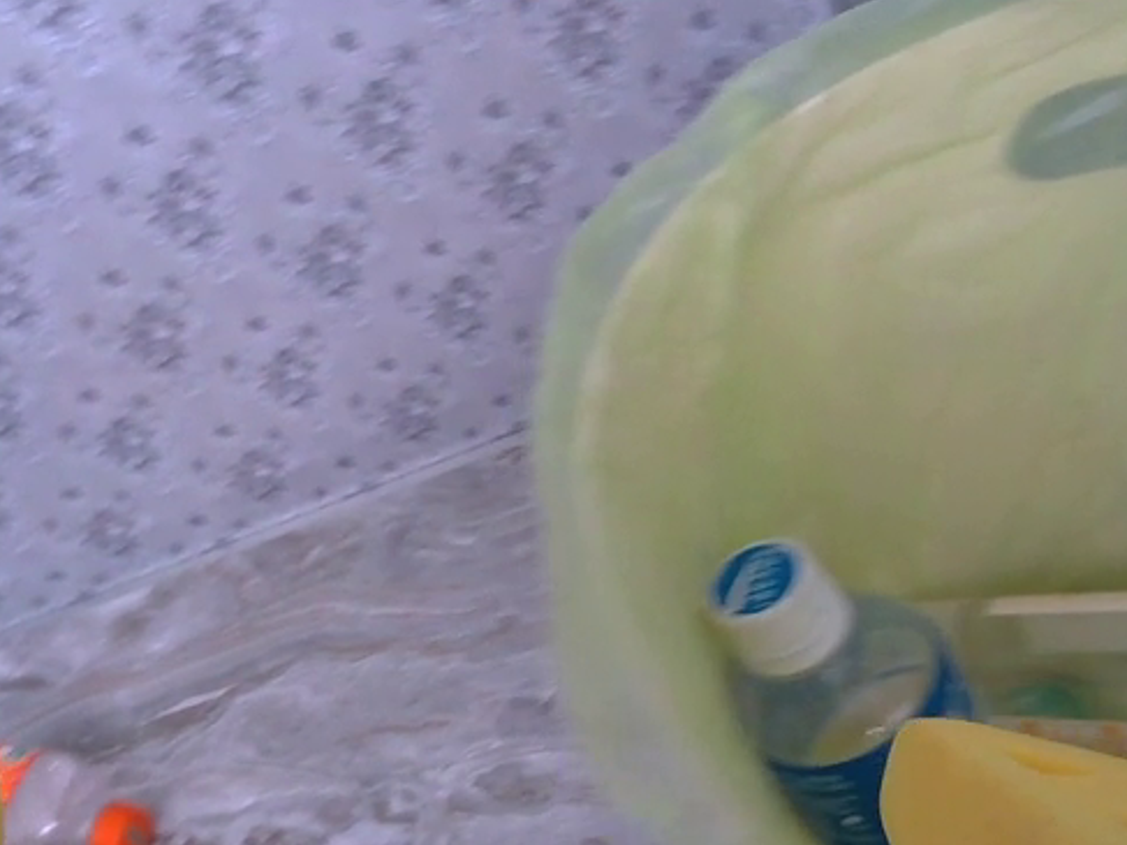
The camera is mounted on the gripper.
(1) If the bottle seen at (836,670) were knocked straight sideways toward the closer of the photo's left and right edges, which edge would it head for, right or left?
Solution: right
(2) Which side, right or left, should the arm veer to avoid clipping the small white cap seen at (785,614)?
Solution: left
